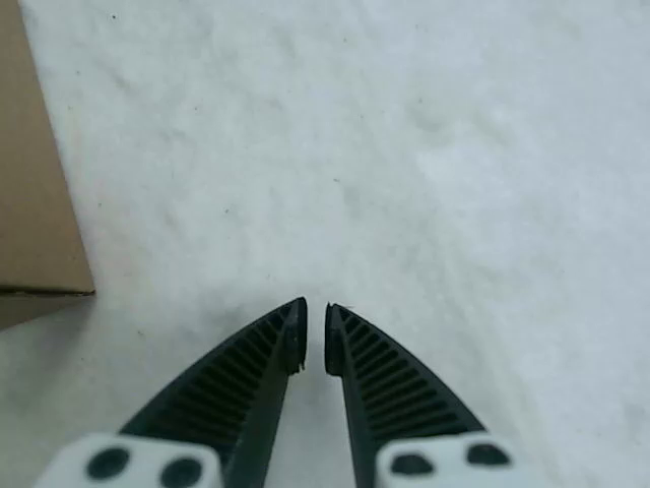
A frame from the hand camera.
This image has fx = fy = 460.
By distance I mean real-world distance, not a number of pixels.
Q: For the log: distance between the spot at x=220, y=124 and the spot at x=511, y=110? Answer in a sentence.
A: The 3D distance between the spot at x=220, y=124 and the spot at x=511, y=110 comes to 0.12 m.
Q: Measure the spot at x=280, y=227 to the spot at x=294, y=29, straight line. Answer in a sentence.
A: Between the spot at x=280, y=227 and the spot at x=294, y=29, the distance is 0.08 m.
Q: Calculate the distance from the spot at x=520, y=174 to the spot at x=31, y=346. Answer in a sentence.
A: The straight-line distance between the spot at x=520, y=174 and the spot at x=31, y=346 is 0.20 m.
